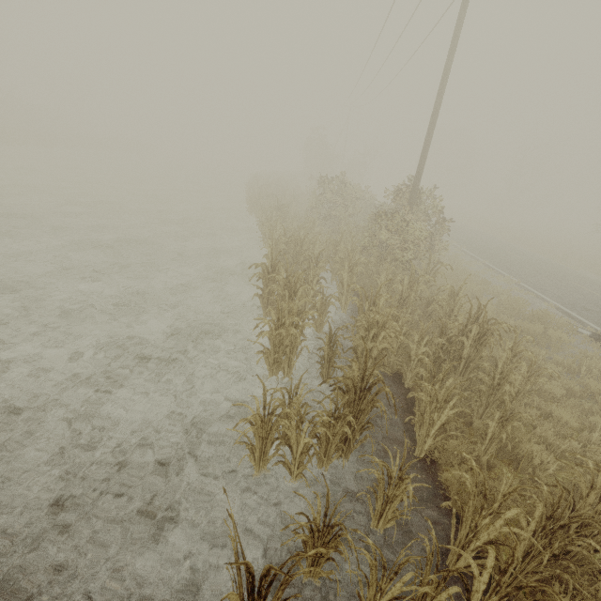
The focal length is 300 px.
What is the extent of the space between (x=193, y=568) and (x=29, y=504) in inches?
81.3

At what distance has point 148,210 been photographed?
56.3ft

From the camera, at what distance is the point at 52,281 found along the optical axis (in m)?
8.09

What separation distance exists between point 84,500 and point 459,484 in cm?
476

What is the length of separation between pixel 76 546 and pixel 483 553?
433 centimetres

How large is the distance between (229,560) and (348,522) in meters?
1.48

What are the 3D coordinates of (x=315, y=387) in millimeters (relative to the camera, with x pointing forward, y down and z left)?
(6020, 1740, -310)

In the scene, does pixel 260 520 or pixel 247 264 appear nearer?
pixel 260 520

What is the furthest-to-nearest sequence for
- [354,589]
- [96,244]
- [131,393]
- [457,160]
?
[457,160] → [96,244] → [131,393] → [354,589]

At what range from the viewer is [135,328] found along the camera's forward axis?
6.85 meters

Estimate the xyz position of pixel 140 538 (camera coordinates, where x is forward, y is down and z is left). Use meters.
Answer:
(3.35, 2.65, 1.78)

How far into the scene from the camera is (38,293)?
745 cm

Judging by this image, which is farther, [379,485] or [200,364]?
[200,364]

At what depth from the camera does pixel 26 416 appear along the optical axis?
445 cm

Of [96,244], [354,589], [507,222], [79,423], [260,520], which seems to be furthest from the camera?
[507,222]

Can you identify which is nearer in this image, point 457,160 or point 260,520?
point 260,520

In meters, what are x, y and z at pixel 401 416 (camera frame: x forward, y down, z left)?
(5.57, 2.15, -1.87)

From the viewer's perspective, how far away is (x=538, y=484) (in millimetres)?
4570

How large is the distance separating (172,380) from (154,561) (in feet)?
9.31

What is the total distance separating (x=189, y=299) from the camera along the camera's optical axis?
28.0 feet
